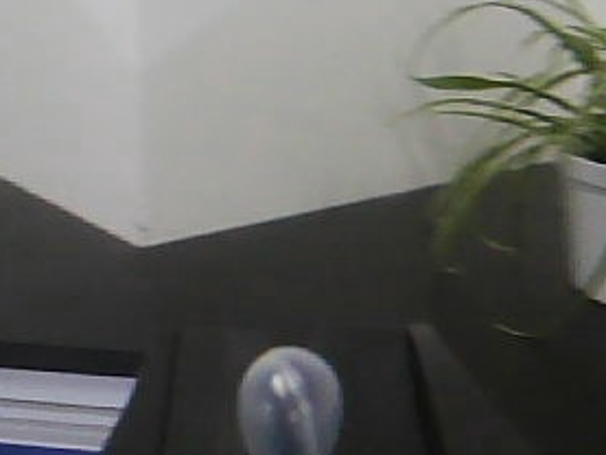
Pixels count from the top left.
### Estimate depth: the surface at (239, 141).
About 1.114 m.

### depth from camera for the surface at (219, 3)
About 1.064 m.

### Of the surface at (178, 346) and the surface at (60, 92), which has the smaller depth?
The surface at (178, 346).

